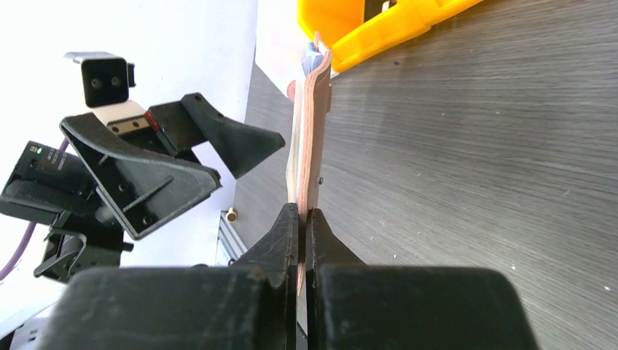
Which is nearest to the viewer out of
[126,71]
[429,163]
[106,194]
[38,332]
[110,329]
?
[110,329]

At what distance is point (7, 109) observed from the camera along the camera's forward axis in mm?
561

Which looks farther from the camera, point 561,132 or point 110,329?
point 561,132

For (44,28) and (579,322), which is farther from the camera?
(44,28)

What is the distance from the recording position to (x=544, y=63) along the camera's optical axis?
191mm

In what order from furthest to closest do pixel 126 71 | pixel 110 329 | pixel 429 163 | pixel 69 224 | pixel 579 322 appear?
pixel 69 224
pixel 126 71
pixel 429 163
pixel 579 322
pixel 110 329

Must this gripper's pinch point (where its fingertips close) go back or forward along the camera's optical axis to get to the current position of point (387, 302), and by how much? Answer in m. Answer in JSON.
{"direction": "back", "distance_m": 0.118}

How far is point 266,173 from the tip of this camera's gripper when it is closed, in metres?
0.427

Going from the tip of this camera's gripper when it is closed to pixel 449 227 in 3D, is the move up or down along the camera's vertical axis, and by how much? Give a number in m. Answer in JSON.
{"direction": "down", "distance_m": 0.023}

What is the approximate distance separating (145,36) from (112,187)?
52.9 centimetres

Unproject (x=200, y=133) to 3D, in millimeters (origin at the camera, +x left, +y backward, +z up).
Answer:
(112, -319, 44)

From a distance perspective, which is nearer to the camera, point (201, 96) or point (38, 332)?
point (201, 96)

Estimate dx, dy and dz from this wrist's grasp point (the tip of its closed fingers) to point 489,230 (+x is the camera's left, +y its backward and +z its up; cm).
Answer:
(-12.5, -6.5, -2.1)

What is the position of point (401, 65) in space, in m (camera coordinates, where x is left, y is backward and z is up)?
(-0.085, -0.294, 0.103)

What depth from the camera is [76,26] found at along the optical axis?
57.3cm

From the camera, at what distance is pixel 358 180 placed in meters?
0.340

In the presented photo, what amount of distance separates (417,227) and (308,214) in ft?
0.566

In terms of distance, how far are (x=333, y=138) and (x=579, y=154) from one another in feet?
0.811

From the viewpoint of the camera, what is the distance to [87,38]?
0.585 meters

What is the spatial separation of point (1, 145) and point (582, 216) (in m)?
0.821

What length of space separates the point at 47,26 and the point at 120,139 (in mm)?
521

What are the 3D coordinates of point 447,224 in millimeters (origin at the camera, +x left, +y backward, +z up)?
(-105, -243, -38)

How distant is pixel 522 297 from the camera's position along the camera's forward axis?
0.194m

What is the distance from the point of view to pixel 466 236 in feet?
0.748

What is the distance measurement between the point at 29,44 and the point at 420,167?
2.266ft

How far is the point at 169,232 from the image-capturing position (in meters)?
0.769

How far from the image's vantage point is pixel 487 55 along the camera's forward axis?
22.2 centimetres
